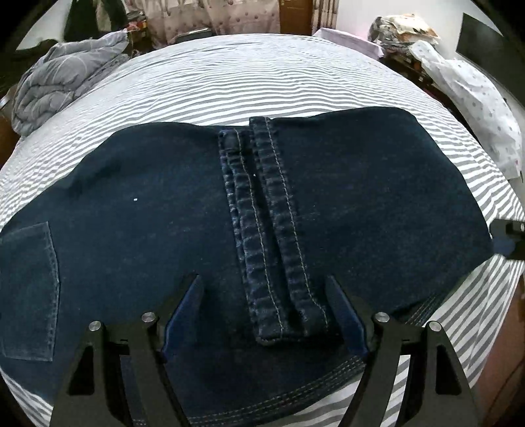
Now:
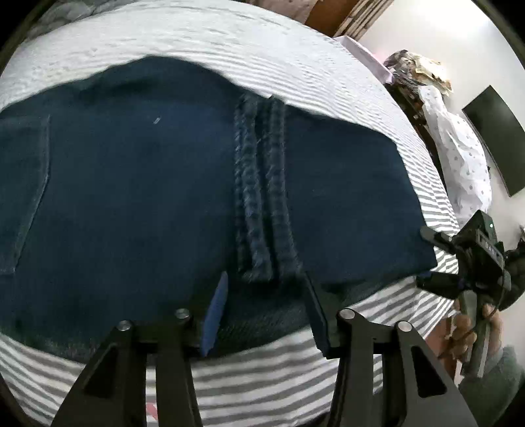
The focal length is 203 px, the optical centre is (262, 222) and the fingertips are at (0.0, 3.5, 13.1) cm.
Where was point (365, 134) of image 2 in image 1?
[377, 118]
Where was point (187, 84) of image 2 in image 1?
[153, 148]
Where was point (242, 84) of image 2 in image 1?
[221, 120]
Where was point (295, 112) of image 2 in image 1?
[284, 125]
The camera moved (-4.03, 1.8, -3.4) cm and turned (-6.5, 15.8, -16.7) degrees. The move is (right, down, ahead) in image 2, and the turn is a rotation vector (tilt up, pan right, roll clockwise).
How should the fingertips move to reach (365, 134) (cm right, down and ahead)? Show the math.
In image 1: (377, 118)
Lens distortion: too large to triangulate
Estimated depth ~ 23.6 cm
Right of the camera ~ 14.2 cm
Down from the camera ~ -12.1 cm
Offset = (right, down, depth) - fingertips = (14.2, -12.1, 23.6) - (0.0, 3.5, 13.1) = (14.2, -15.6, 10.5) cm
Between the fingers? no
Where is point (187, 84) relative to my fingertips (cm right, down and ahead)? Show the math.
In image 1: (153, 148)
Lens distortion: noticeable, but triangulation still works here
Corrected for the turn = (153, 148) rotated by (6.5, -15.8, 16.7) degrees = (96, 55)
Parallax in x = 96 - 187 = -91 px
Pixels from centre = 96 - 262 = -166 px
Depth = (focal length * move right - pixels from centre * move ahead) / parallax = (203 * (-4.03) - (-166) * (-3.4)) / (-91) = (-818.09 - 564.4) / (-91) = -1382.49 / (-91) = 15.2 cm
Right of the camera ~ -7.2 cm
Down from the camera ~ -13.2 cm
Offset = (right, down, depth) - fingertips = (-7.2, -13.2, 15.2) - (0.0, 3.5, 13.1) = (-7.2, -16.7, 2.1) cm
Between the fingers? no
